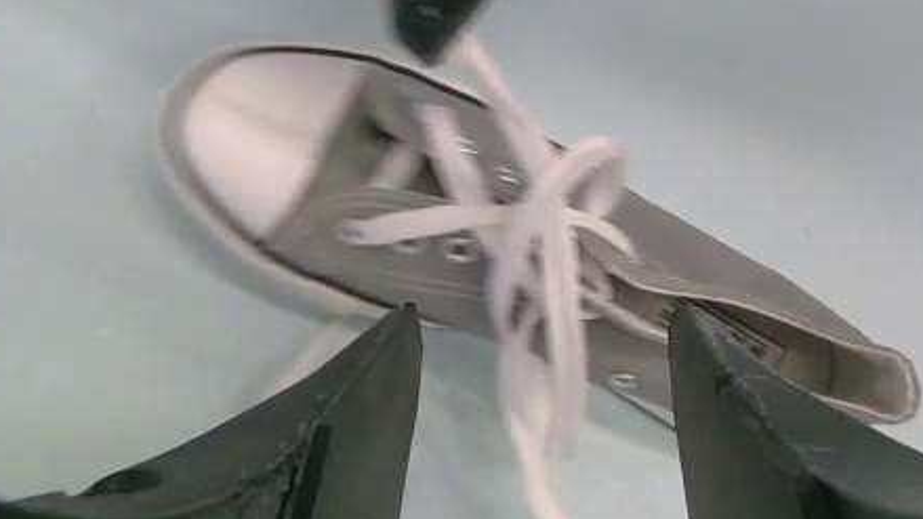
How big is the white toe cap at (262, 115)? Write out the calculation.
Real span ≈ 5.8 cm
Edge pixels: (214, 202), (297, 53)
Span in the image = √((297 − 214)² + (202 − 53)²) = 171 px
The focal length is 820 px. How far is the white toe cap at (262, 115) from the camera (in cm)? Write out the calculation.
Distance from the camera = focal length × real span ÷ span in the image = 820 × 5.8 ÷ 171 = 27.8 cm
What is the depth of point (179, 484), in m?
0.07
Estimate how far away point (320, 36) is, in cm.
31.8
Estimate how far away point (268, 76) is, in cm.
27.3
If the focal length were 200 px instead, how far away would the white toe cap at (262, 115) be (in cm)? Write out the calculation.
Distance from the camera = focal length × real span ÷ span in the image = 200 × 5.8 ÷ 171 = 6.8 cm
